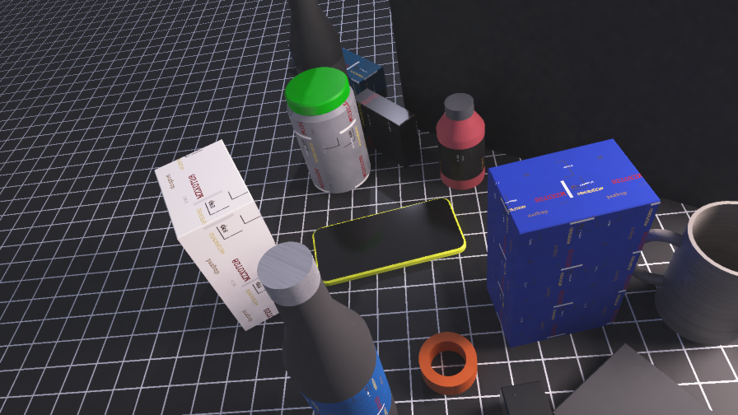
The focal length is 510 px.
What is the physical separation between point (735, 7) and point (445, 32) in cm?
25.3

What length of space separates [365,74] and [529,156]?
259 mm

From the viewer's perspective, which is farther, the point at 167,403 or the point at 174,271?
the point at 174,271

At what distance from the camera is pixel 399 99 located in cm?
72.0

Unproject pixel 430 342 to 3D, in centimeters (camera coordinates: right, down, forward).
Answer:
(5.5, 12.0, 44.9)

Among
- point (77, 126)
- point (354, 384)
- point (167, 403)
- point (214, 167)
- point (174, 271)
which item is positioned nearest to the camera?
point (354, 384)

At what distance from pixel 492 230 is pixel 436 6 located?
0.253 m

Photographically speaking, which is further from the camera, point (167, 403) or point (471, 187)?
point (471, 187)

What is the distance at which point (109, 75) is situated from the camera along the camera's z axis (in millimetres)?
912

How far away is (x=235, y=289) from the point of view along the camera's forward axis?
18.32 inches

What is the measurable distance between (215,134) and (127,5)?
22.95 inches

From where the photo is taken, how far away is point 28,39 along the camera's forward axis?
3.525ft

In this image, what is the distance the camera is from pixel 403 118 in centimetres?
58.1

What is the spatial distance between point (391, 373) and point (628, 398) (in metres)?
0.191

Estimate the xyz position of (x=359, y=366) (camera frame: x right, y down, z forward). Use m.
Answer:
(-0.006, 0.100, 0.317)

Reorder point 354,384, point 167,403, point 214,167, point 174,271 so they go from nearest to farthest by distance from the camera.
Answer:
point 354,384, point 214,167, point 167,403, point 174,271

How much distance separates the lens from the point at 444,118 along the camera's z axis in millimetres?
538

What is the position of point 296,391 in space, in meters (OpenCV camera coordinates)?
(-0.066, 0.168, 0.460)

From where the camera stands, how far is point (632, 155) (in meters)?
0.515

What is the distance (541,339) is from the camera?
45.1 cm

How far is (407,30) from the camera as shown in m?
0.563

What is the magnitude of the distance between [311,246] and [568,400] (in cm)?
30.1
